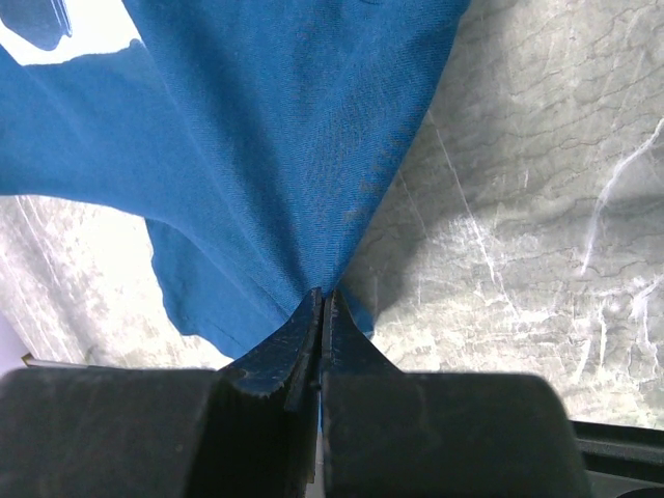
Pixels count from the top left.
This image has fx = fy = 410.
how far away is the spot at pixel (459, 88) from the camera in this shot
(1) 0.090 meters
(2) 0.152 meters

(2)

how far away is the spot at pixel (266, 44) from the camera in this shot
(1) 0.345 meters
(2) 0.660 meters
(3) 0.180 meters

(3)

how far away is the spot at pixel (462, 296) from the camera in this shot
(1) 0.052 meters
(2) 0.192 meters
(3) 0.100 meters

(2)

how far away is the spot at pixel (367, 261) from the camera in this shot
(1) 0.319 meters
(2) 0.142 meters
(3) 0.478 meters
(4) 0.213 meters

(4)

